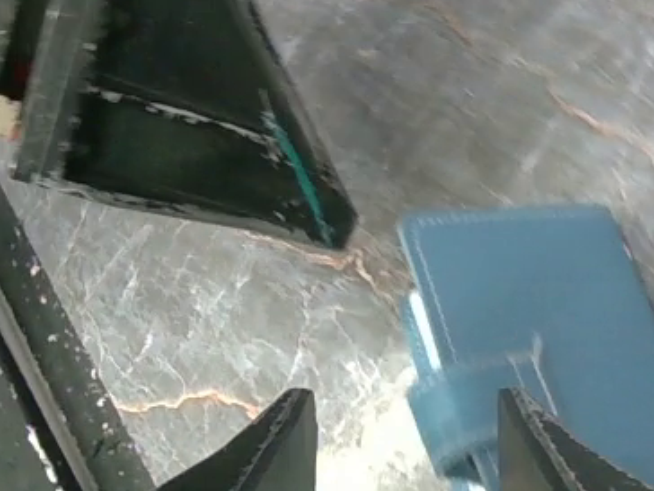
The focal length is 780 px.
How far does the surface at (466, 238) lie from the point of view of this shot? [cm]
about 20.8 cm

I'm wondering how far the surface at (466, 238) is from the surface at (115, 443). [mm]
about 170 mm

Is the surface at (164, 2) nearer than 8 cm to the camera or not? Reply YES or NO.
NO

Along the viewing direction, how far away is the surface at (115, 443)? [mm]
about 303 mm

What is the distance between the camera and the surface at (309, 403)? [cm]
about 13.7 cm

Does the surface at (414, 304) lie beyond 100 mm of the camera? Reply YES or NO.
YES

